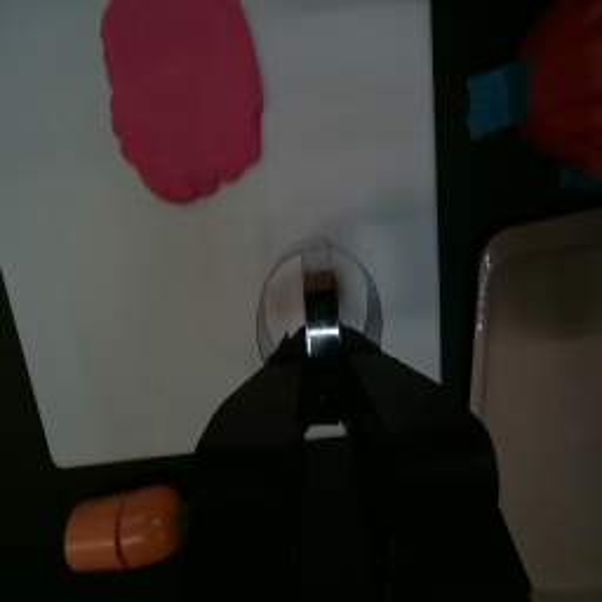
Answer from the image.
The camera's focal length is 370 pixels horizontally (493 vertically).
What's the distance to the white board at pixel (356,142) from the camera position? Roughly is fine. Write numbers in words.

two hundred five millimetres

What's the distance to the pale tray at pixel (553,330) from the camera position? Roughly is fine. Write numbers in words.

two hundred twenty-six millimetres

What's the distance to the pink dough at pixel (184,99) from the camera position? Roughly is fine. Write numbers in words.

two hundred three millimetres

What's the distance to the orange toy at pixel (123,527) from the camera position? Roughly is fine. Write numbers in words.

two hundred thirty-eight millimetres

